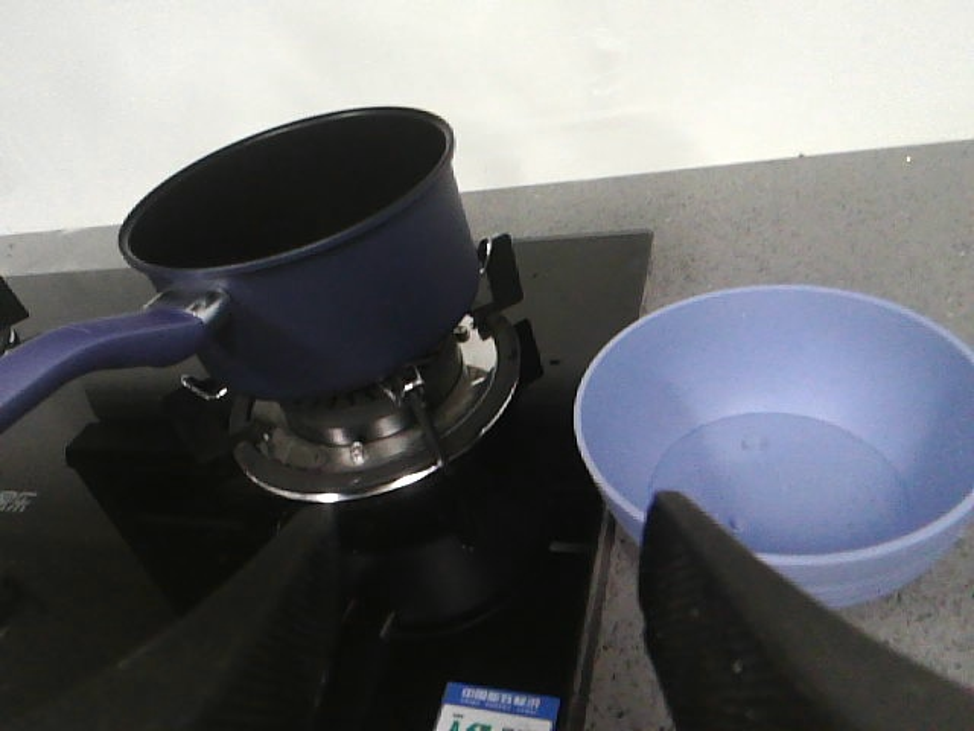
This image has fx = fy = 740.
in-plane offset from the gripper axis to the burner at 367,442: 65 millimetres to the left; 117 millimetres down
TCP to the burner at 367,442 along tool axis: 261 millimetres
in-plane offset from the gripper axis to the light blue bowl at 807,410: 147 millimetres to the right; 76 millimetres down
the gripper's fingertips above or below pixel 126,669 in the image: above
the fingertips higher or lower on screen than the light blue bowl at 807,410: lower
